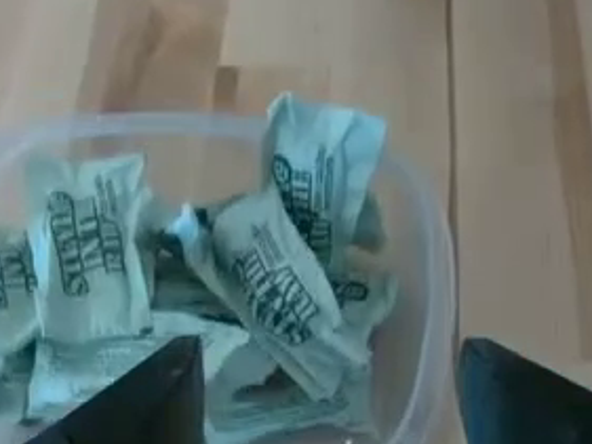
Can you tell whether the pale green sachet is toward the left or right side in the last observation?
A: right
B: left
B: left
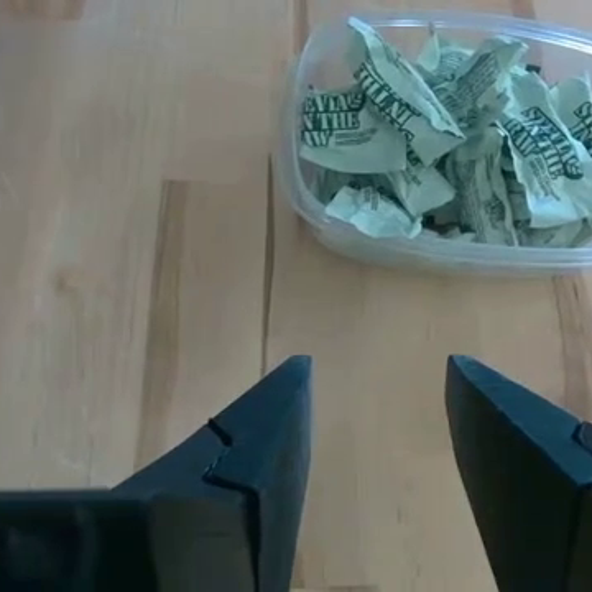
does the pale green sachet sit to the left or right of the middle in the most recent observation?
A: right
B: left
A: right
